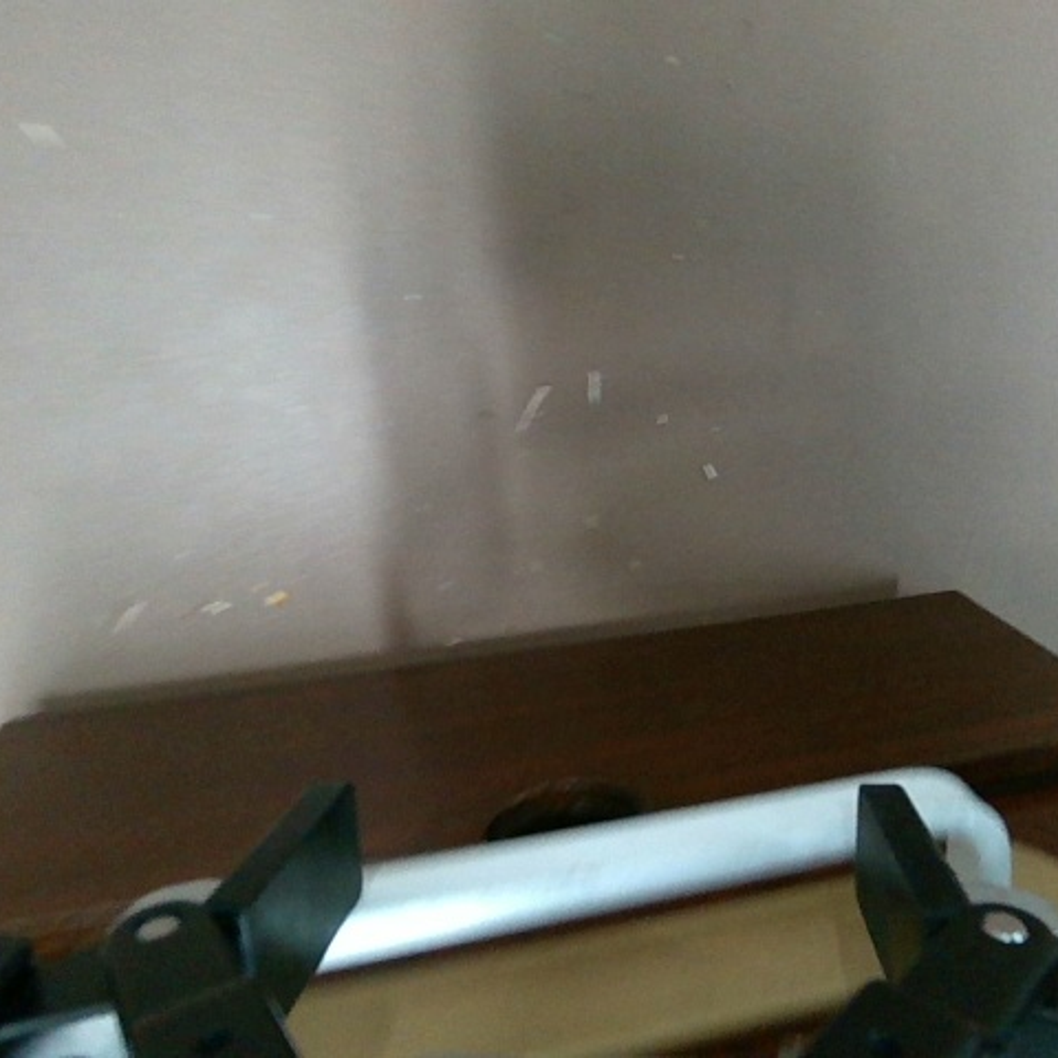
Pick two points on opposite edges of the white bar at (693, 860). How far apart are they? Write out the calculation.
Physical span: about 12.3 cm
Opposite edges: (360, 903), (1001, 821)
Span in the image = sqrt((1001 - 360)^2 + (903 - 821)^2) = 646 px
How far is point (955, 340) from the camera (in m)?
0.303
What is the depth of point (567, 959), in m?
0.166
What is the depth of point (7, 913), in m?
0.182
